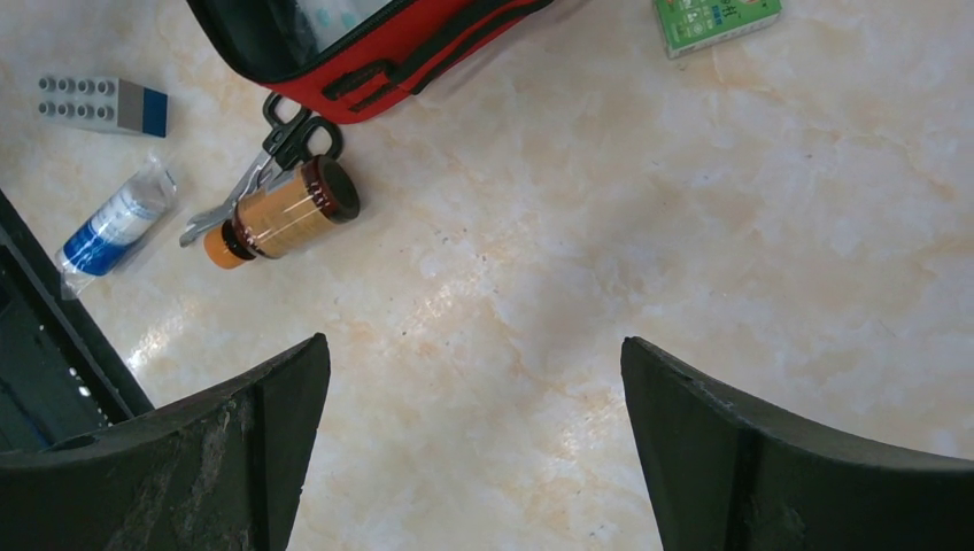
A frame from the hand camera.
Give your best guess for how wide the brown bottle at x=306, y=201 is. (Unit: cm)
4.1 cm

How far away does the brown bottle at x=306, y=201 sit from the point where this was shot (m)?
0.294 m

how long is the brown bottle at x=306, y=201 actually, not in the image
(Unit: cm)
10.3 cm

